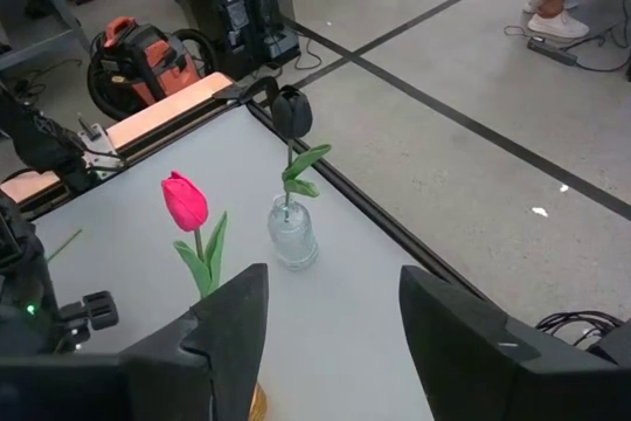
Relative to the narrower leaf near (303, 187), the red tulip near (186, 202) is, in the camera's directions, 8.6 cm left, 1.9 cm down and 12.1 cm back.
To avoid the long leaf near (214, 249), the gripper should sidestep right.
